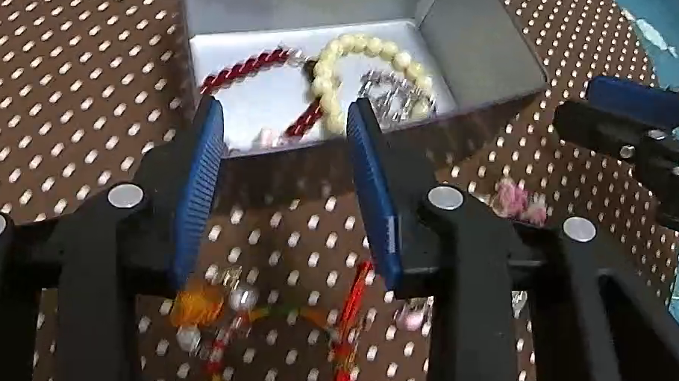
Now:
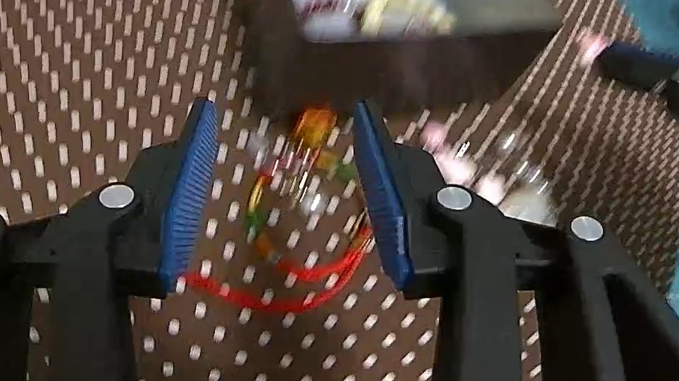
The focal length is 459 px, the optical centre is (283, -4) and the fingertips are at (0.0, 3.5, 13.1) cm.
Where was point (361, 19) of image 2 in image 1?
[314, 74]
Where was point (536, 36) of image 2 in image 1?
[522, 100]
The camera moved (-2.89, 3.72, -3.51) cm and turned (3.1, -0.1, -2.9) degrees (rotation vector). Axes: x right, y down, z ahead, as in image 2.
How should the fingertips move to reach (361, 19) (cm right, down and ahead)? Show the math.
Match in image 1: (314, 74)
Lens distortion: small
Corrected for the turn = (314, 74) rotated by (-3.1, 0.1, 2.9) degrees = (310, 101)
Disparity in y = 101 − 19 = 82 px
Pixels from centre = 101 − (-4) = 105 px
Depth = (focal length × move down − pixels from centre × move ahead) ÷ disparity = (459 × 3.72 − 105 × (-3.51)) ÷ 82 = (1707.48 − (-368.55)) ÷ 82 = 2076.03 ÷ 82 = 25.3 cm
Right of the camera = (x − centre x) × depth ÷ focal length = (361 − 283) × 25.3 ÷ 459 = 4.3 cm
Down from the camera = (y − centre y) × depth ÷ focal length = (19 − (-4)) × 25.3 ÷ 459 = 1.3 cm
Offset = (right, down, depth) − fingertips = (4.3, 1.3, 25.3) − (0.0, 3.5, 13.1) = (4.3, -2.2, 12.2) cm
Would closing now pinch that exact spot? no
